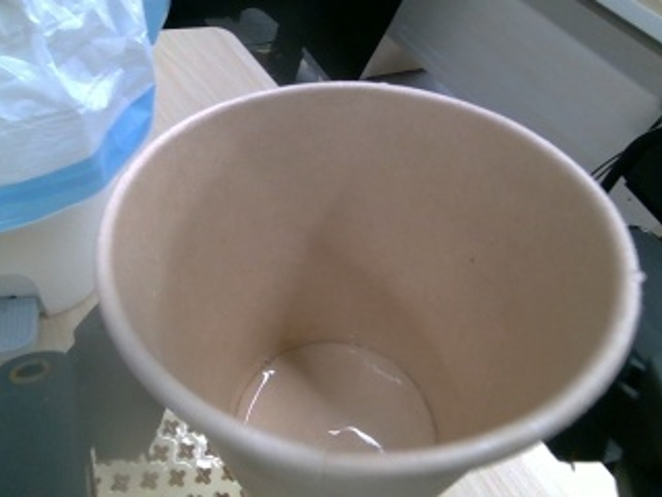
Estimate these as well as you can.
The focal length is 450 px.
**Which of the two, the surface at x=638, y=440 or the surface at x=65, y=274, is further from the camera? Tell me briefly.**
Farther: the surface at x=65, y=274

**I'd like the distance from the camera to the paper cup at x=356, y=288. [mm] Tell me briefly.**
143 millimeters, roughly.

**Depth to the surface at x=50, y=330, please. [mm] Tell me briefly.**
Roughly 296 millimeters.

